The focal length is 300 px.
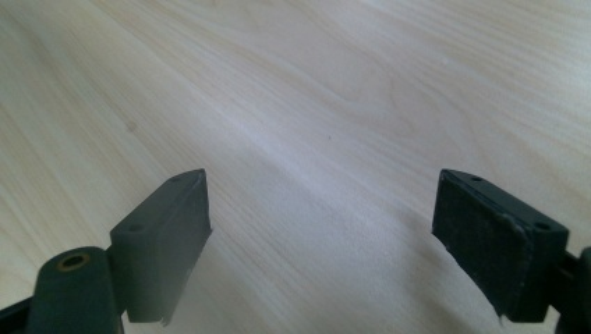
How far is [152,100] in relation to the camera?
0.158 metres

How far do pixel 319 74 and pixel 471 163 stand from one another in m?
0.080

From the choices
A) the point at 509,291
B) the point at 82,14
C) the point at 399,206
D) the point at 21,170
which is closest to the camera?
the point at 509,291

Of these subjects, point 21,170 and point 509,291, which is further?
point 21,170

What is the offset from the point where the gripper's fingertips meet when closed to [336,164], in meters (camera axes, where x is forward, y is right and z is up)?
(0.018, 0.009, 0.009)

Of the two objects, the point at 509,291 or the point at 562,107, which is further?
the point at 562,107

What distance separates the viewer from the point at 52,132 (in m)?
0.158

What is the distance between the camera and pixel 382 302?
10.6 centimetres

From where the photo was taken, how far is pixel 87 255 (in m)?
0.062

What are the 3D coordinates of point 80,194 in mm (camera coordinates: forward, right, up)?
(139, -99, -12)

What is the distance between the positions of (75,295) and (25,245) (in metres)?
0.111

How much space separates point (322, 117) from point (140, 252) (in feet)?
0.325

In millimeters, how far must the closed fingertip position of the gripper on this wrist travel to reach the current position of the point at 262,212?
27

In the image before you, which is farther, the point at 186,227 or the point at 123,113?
the point at 123,113

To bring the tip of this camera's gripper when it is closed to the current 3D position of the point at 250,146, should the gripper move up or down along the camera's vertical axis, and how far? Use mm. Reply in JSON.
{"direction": "up", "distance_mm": 18}

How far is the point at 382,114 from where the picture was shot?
0.138 m

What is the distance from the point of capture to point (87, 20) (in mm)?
195

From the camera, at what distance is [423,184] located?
0.122 m

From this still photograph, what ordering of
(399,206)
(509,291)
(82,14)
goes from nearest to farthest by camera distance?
1. (509,291)
2. (399,206)
3. (82,14)

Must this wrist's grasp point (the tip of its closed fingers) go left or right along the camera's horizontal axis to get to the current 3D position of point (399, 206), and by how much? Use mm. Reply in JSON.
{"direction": "right", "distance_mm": 33}

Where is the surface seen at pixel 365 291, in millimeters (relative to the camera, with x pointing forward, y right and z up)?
(108, 26, -44)

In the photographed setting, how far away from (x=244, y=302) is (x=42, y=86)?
17.2cm

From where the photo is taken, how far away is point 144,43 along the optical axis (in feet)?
0.582

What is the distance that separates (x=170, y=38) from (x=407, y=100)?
138 millimetres

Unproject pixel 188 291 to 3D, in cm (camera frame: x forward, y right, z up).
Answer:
(11.4, -4.0, -4.7)

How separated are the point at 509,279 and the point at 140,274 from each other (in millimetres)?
80

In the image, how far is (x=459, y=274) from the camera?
0.350 ft
